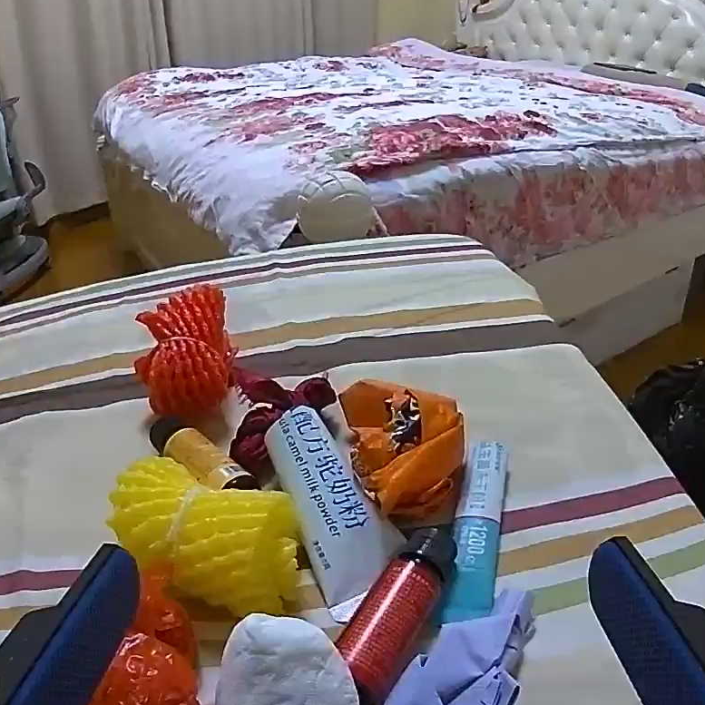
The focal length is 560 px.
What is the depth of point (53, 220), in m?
2.50
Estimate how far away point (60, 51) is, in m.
1.95
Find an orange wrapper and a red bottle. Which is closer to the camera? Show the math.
Orange wrapper: at (406, 430), depth ≈ 22.2 cm
Red bottle: at (376, 643), depth ≈ 16.5 cm
Comparison: 16.5 < 22.2
Closer to the camera: red bottle
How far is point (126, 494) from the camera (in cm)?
18.6
